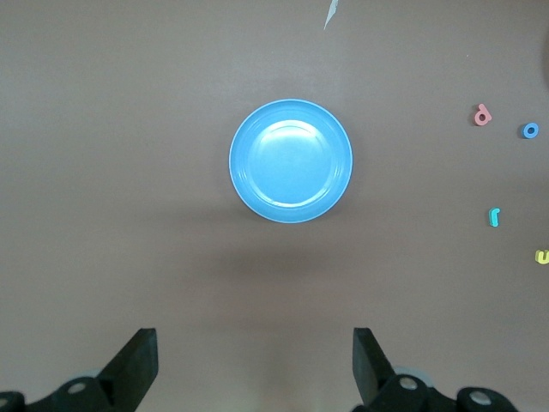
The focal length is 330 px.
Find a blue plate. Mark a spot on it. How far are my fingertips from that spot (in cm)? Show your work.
Where the fingertips would meet: pixel (256, 335), depth ≈ 16.4 cm
Blue plate: pixel (290, 156), depth ≈ 54.6 cm
Ahead = object depth - fingertip depth = 54.6 - 16.4 = 38.2 cm
Right of the fingertips ≈ 3.2 cm
Down from the fingertips ≈ -14.9 cm
Distance = √(ahead² + right² + down²) = √(38.2² + 3.2² + (-14.9)²) = 41.1 cm
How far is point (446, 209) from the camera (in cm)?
57.5
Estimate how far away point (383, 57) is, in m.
0.52
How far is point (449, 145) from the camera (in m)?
0.55
